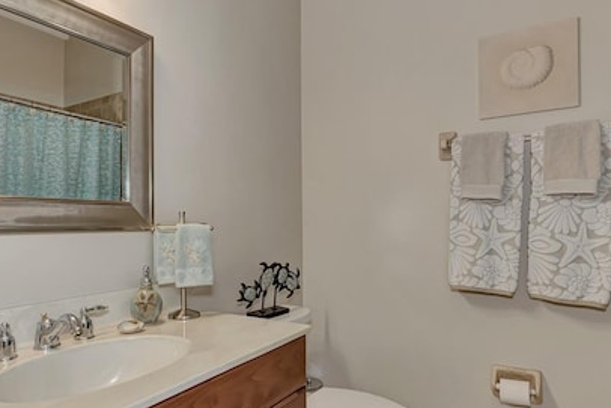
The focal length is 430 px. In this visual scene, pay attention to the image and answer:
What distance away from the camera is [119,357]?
1.07 m

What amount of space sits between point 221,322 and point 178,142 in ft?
2.19

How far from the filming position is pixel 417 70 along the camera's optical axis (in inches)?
81.0

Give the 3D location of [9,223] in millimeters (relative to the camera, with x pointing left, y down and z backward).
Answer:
(742, 50, -1014)

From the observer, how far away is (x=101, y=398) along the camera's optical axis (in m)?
0.70

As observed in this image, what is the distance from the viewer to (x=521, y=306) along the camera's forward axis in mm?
1815

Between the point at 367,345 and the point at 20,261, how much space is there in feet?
5.20

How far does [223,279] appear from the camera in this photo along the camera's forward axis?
1.72m

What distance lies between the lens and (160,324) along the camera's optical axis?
1.28 m

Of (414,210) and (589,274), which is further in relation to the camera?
(414,210)

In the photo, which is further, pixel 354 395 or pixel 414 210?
pixel 414 210

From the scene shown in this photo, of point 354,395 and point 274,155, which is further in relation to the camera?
point 274,155

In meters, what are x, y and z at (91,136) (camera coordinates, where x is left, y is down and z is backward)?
(0.65, -0.20, -1.25)

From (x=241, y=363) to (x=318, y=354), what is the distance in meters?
1.30

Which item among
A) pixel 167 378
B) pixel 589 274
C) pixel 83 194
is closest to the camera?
pixel 167 378

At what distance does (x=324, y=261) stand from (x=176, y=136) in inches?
41.7

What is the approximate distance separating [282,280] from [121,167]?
1.02 meters

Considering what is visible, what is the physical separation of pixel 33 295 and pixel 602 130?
6.35 ft

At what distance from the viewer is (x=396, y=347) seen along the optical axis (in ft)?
6.70

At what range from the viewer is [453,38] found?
199cm

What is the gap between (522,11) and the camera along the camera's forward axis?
187 cm

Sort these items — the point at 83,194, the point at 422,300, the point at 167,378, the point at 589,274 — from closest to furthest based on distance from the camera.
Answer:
1. the point at 167,378
2. the point at 83,194
3. the point at 589,274
4. the point at 422,300

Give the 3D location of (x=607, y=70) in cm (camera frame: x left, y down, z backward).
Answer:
(-111, -49, -172)
